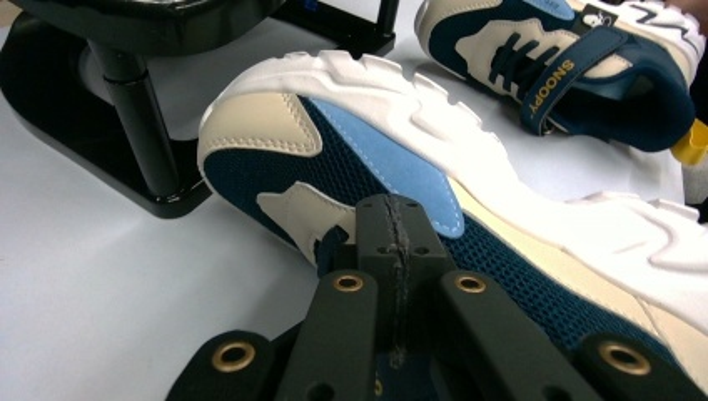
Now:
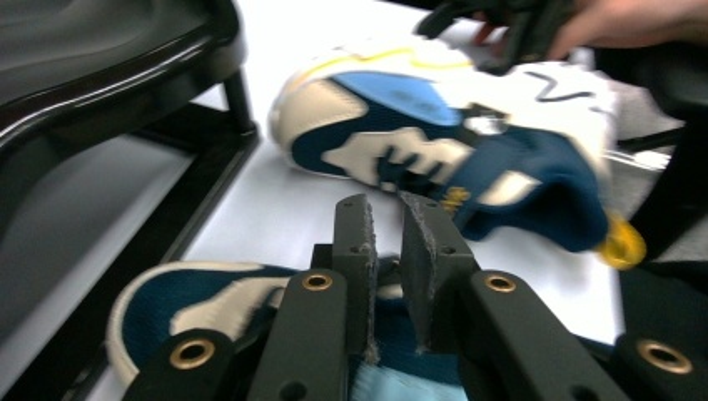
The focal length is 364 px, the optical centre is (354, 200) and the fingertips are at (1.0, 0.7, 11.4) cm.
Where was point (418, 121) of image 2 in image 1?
[542, 13]
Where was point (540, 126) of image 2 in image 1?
[641, 33]
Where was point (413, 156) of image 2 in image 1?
[534, 43]
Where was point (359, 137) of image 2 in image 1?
[492, 25]
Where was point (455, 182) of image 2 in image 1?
[567, 58]
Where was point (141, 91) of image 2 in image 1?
out of view
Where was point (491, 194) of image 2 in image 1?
[593, 69]
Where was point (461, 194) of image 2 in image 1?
[569, 65]
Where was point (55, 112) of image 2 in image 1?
out of view
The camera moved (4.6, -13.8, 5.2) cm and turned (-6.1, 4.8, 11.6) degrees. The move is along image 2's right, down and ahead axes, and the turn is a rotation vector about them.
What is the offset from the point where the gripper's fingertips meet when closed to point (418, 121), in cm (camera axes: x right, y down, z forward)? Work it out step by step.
Same point in image 1: (542, 13)
Lens distortion: small
Corrected for the turn = (542, 13) rotated by (6.1, -4.8, -11.6) degrees = (470, -64)
Parallax in y = -64 - 121 = -185 px
Pixels from centre = -64 - 200 = -264 px
Depth = (focal length · move down - pixels from centre · move ahead) / parallax = (364 · (-13.8) - (-264) · 5.2) / (-185) = (-5023.2 - (-1372.8)) / (-185) = -3650.4 / (-185) = 19.7 cm
Right of the camera = (x - centre x) · depth / focal length = (418 - 354) · 19.7 / 364 = 3.5 cm
Down from the camera = (y - centre y) · depth / focal length = (121 - 200) · 19.7 / 364 = -4.3 cm
Offset = (right, down, depth) - fingertips = (3.5, -4.3, 19.7) - (1.0, 0.7, 11.4) = (2.5, -5.0, 8.3) cm
Would closing now pinch that exact spot? no
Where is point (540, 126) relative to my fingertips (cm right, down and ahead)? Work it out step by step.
Same point in image 1: (641, 33)
Lens distortion: small
Corrected for the turn = (641, 33) rotated by (6.1, -4.8, -11.6) degrees = (568, -58)
Parallax in y = -58 - 126 = -184 px
Pixels from centre = -58 - 200 = -258 px
Depth = (focal length · move down - pixels from centre · move ahead) / parallax = (364 · (-13.8) - (-258) · 5.2) / (-184) = (-5023.2 - (-1341.6)) / (-184) = -3681.6 / (-184) = 20.0 cm
Right of the camera = (x - centre x) · depth / focal length = (540 - 354) · 20.0 / 364 = 10.2 cm
Down from the camera = (y - centre y) · depth / focal length = (126 - 200) · 20.0 / 364 = -4.1 cm
Offset = (right, down, depth) - fingertips = (10.2, -4.1, 20.0) - (1.0, 0.7, 11.4) = (9.2, -4.8, 8.6) cm
Would closing now pinch that exact spot? no
